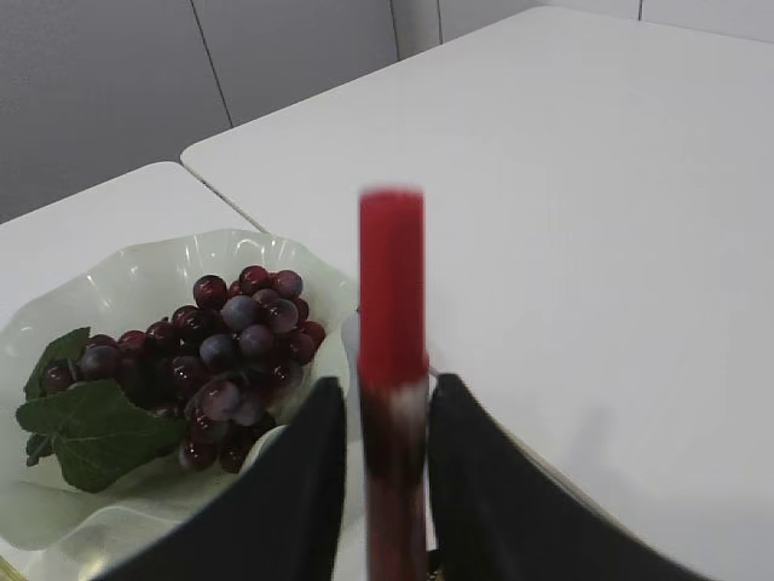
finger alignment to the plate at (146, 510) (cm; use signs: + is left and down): (+9.9, +12.4)
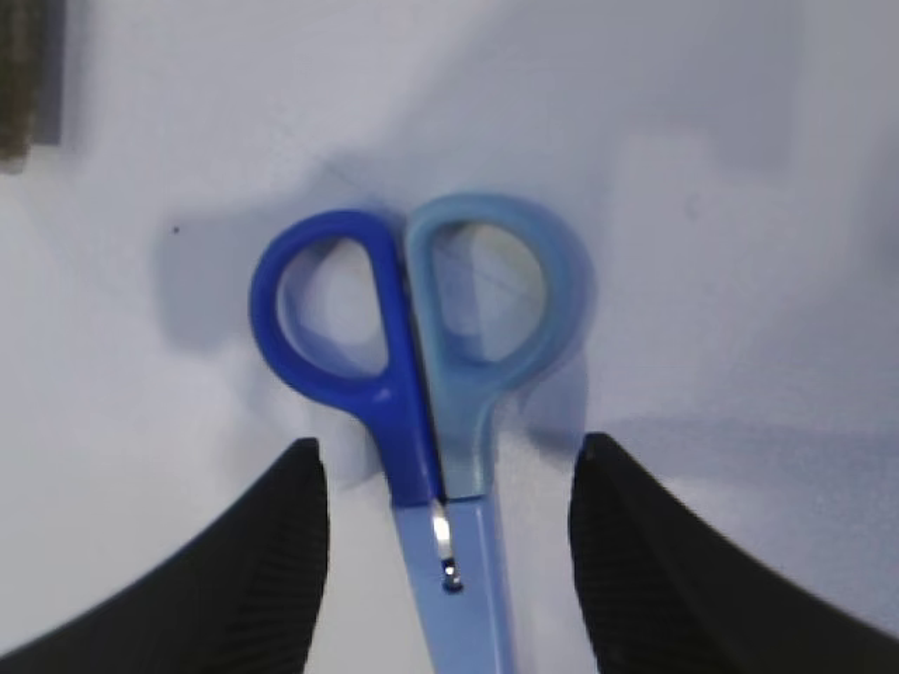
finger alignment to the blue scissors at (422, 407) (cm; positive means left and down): (+0.4, -0.8)
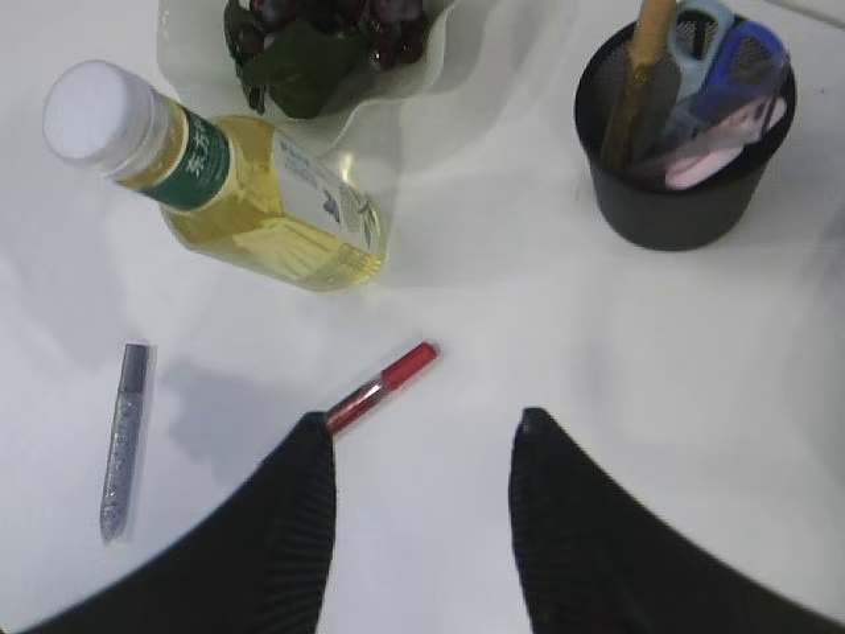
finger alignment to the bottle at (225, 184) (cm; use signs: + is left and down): (+7.9, -0.1)
